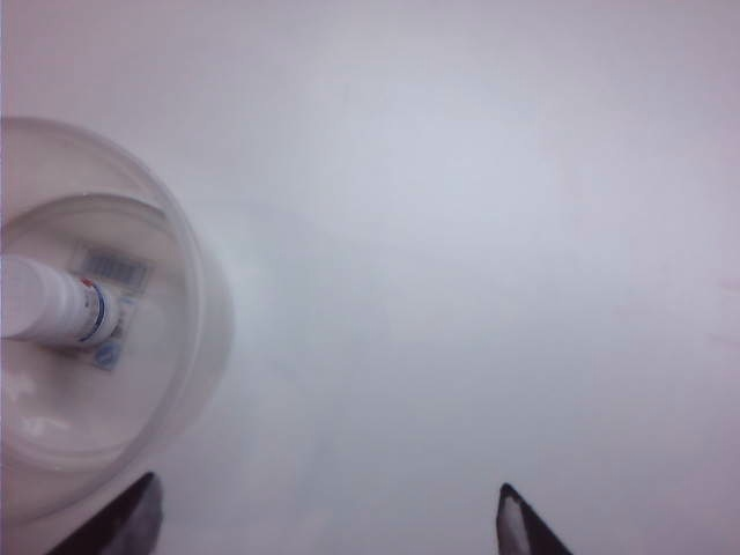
The box located at (204,300) is located 7.7 inches from the end effector's fingertips.
With respect to the gripper tips, the lateral displacement of the bottle located at (51,306) is 4.7 inches left.
The along-axis distance from the fingertips to the bottle located at (51,306) works out to 4.1 inches.
